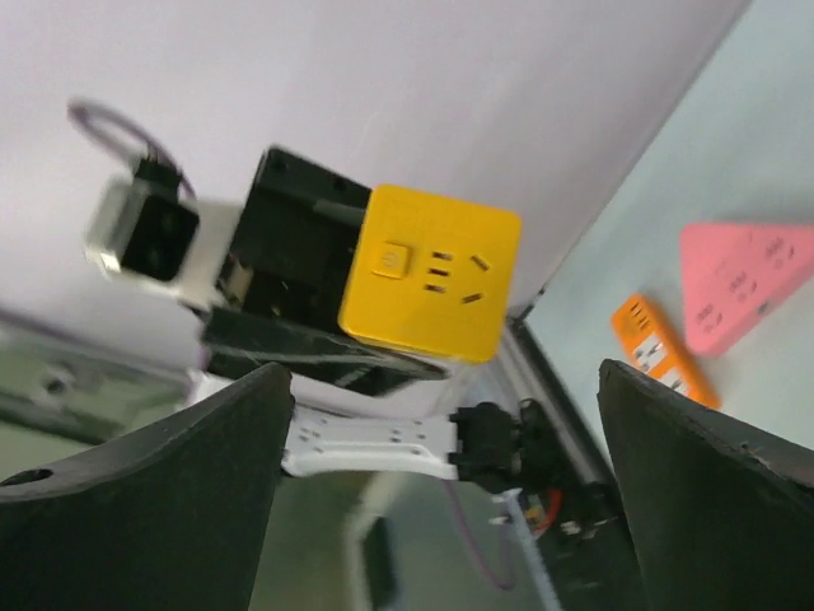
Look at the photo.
Question: From this photo, how wide is the square yellow plastic cube adapter?
1. 5.9 centimeters 2. 8.5 centimeters
Answer: 1.

